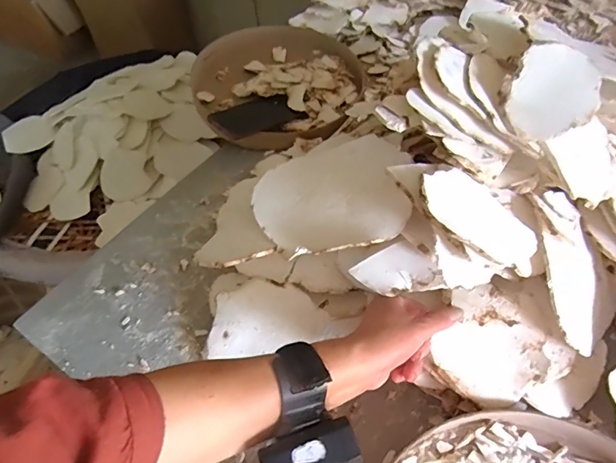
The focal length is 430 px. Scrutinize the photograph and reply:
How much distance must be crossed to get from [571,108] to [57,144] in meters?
1.162

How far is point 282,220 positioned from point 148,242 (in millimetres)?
250

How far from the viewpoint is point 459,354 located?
413 millimetres

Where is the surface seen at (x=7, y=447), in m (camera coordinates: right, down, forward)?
(-0.145, 0.104, 0.208)

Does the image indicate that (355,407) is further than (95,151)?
No

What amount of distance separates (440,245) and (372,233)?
65 mm

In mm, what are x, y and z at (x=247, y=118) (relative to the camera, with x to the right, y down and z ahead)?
(-97, -182, 692)

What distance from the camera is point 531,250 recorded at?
15.89 inches

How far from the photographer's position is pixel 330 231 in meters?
0.423

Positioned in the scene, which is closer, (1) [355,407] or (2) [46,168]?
(1) [355,407]

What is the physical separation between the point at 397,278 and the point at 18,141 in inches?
45.70

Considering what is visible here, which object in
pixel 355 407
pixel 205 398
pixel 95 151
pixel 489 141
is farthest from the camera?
pixel 95 151

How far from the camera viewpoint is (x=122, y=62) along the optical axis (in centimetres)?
147.8

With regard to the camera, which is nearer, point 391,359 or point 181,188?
point 391,359

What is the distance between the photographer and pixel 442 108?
40.0 cm

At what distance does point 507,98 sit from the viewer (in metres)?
0.393

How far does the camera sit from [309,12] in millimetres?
888

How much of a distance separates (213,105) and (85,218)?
1.613ft

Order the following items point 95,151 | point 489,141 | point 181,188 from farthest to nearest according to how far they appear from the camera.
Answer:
point 95,151, point 181,188, point 489,141

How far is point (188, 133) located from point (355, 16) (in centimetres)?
51.1

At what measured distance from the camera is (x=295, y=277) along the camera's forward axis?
0.502 metres

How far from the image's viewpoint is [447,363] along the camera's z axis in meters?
0.413

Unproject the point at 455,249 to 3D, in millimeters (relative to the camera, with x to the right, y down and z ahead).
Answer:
(129, 16, 376)
